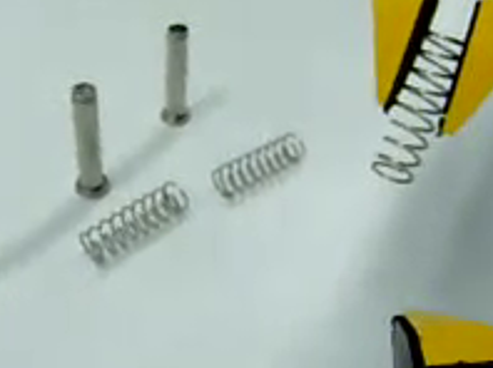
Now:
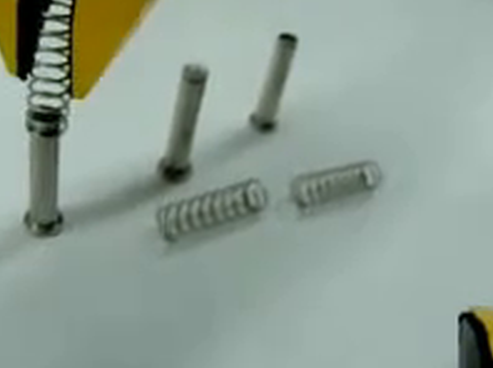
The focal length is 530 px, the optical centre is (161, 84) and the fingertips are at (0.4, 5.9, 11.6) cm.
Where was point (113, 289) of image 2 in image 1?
[52, 323]
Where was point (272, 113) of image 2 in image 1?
[182, 104]
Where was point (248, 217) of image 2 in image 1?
[173, 220]
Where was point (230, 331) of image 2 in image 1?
[173, 342]
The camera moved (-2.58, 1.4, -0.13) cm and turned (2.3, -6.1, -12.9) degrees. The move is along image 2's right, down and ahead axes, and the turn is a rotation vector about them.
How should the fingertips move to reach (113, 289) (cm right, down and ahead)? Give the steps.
Match in image 1: (52, 323)
Lens distortion: too large to triangulate
Estimated depth: about 19.9 cm
Right of the camera: about -1.9 cm
Down from the camera: about 8.2 cm
Offset = (right, down, depth) - fingertips = (-1.9, 8.2, 19.9) - (0.4, 5.9, 11.6) = (-2.3, 2.3, 8.3) cm
Between the fingers? no
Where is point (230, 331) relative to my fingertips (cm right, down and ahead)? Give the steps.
Match in image 1: (173, 342)
Lens distortion: too large to triangulate
Estimated depth: about 18.9 cm
Right of the camera: about 2.7 cm
Down from the camera: about 9.6 cm
Offset = (right, down, depth) - fingertips = (2.7, 9.6, 18.9) - (0.4, 5.9, 11.6) = (2.3, 3.7, 7.3) cm
Between the fingers? no
